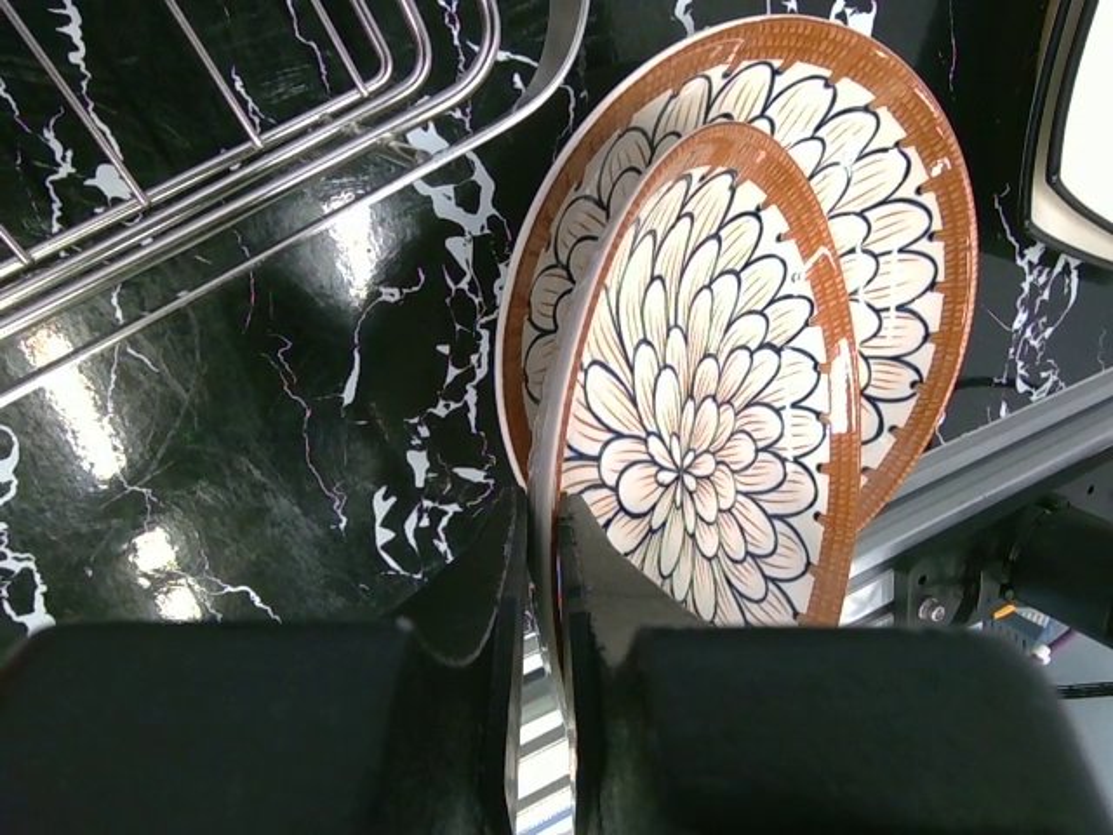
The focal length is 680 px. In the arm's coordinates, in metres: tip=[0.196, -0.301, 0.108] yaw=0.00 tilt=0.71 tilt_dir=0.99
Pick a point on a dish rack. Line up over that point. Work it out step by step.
Dish rack: pixel (47, 277)
Where the gripper would land: (433, 404)
Gap right in the image ≈ -0.103 m
Gap up in the image ≈ 0.046 m
Image right, in the arm's axes = (cos(yaw), sin(yaw)) = (cos(0.00), sin(0.00)) = (1.000, 0.000)
Image up, in the arm's axes = (-sin(yaw), cos(yaw)) = (0.000, 1.000)
Move = gap right × image right + gap up × image up = -0.103 × (1.000, 0.000) + 0.046 × (0.000, 1.000) = (-0.103, 0.046) m
Goal = tip + move = (0.196, -0.301) + (-0.103, 0.046) = (0.093, -0.255) m
Length of the move = √((-0.103)² + 0.046²) = 0.113 m
Lined up before the move (within 0.02 m)? 0.113 ≥ 0.02, so no
